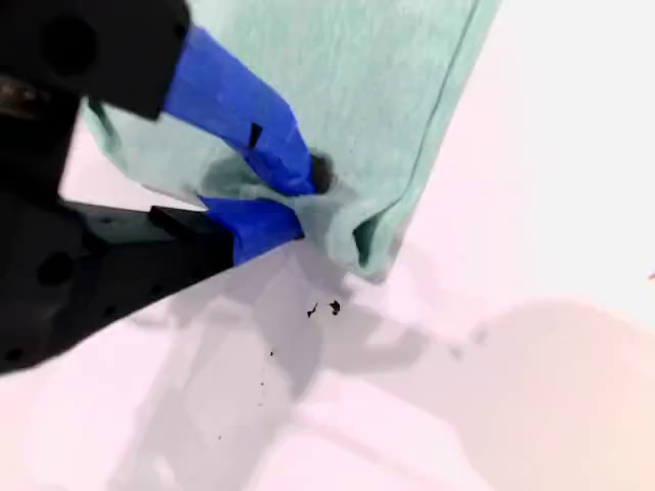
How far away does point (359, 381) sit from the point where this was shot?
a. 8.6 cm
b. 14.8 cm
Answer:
a.
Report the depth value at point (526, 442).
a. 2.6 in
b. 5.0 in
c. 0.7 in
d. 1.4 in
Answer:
a.
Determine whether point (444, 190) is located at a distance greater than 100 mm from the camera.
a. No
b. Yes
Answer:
a.
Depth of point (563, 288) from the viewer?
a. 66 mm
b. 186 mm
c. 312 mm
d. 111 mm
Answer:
a.
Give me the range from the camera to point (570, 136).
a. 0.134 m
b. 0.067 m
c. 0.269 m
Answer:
b.
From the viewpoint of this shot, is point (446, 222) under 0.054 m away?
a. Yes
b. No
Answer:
b.
